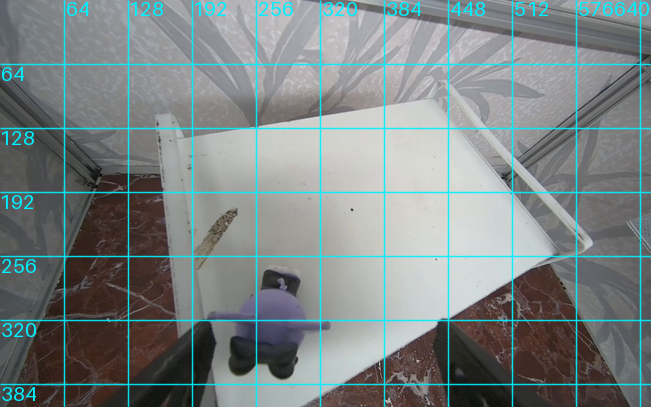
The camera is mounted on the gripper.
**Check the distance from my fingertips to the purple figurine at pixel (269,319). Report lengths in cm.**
The purple figurine at pixel (269,319) is 2.7 cm away.

